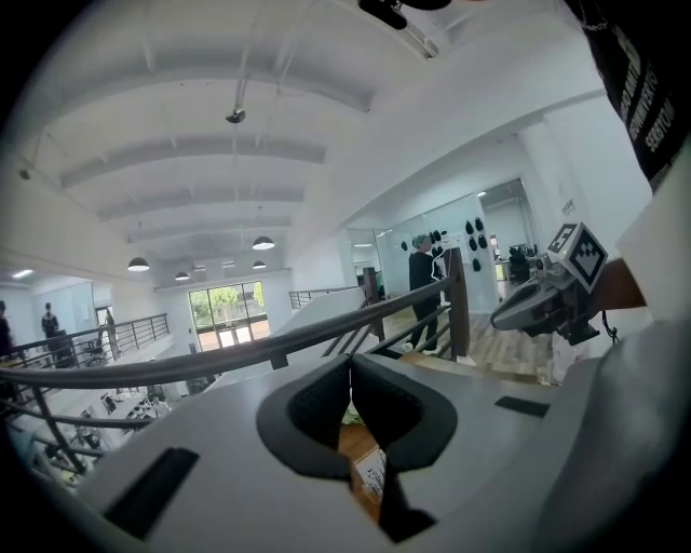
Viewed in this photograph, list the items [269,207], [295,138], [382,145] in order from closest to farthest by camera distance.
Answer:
[382,145], [295,138], [269,207]

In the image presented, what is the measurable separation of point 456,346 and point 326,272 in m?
3.346

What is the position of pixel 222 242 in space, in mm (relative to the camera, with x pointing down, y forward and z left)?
(-1143, 4752, 4292)

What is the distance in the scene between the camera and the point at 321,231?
361.8 centimetres

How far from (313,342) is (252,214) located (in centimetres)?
503.4

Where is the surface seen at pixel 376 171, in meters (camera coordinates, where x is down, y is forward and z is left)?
(-1.460, 2.031, -0.395)

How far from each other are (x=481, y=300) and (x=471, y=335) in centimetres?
113.5

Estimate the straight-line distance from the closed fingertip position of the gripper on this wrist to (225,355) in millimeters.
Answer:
576

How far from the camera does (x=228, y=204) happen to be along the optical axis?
3478mm

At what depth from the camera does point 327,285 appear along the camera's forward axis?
4.272m

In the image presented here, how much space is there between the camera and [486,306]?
8.696 ft

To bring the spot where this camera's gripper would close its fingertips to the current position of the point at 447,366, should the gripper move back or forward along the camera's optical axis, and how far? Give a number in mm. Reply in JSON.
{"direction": "forward", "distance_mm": 473}

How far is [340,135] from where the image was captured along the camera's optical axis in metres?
2.452

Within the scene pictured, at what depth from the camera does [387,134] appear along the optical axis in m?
1.720

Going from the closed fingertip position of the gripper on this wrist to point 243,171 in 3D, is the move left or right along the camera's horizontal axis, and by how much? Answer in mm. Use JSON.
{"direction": "left", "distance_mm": 2202}

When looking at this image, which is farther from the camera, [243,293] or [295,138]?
[243,293]

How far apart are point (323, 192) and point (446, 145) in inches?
102.08

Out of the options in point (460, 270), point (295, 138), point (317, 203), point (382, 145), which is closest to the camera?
point (460, 270)

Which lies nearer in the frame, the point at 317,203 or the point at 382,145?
the point at 382,145

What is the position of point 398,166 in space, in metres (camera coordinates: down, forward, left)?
(-1.330, 1.728, -0.622)

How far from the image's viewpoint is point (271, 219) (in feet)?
16.174

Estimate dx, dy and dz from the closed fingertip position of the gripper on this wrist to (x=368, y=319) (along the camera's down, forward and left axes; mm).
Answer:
(157, 658, -92)

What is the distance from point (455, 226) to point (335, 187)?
255.9 cm

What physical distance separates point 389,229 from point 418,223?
945 millimetres

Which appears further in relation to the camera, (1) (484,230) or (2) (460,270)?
(1) (484,230)

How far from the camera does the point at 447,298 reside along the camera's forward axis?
131.8cm

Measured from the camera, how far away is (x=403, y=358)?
75.0 centimetres
